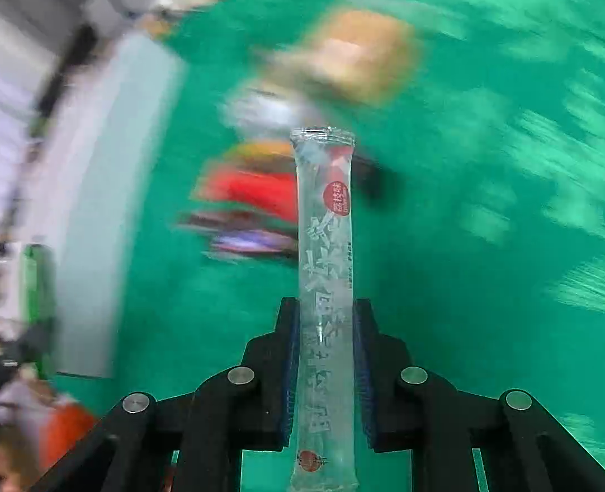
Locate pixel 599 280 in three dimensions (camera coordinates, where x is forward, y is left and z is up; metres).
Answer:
(0.143, -0.169, -0.024)

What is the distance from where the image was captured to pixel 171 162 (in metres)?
0.400

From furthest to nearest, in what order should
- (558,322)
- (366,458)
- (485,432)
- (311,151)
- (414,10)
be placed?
(414,10) > (366,458) > (558,322) > (311,151) > (485,432)

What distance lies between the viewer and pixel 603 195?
151mm

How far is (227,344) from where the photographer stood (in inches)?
10.72

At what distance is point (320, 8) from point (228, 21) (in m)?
0.193

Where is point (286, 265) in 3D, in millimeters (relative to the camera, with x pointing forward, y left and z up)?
(263, 13, -14)

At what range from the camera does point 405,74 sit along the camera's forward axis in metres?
0.248

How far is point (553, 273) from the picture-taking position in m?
0.161

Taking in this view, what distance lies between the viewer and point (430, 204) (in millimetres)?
215

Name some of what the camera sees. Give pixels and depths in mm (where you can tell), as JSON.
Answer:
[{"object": "cloth", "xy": [549, 241], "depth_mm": 167}, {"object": "long clear jelly stick", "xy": [325, 275]}]

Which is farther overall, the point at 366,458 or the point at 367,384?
the point at 366,458

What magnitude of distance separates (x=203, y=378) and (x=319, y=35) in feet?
1.008

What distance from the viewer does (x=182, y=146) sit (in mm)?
398

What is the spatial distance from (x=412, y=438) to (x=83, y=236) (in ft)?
1.340

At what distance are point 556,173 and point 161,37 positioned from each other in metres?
0.756

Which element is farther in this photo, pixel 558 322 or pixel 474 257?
pixel 474 257

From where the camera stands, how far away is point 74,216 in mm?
346
